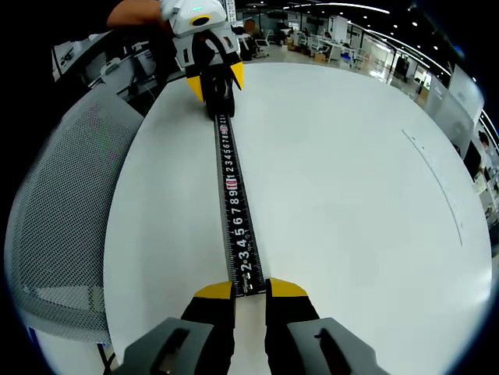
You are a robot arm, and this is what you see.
Wider than 1.3 cm? I mean the black tape measure at (245,267). (Y/N)
=> Y.
Distance of the black tape measure at (245,267) from the lens?
=> 12.2 cm.
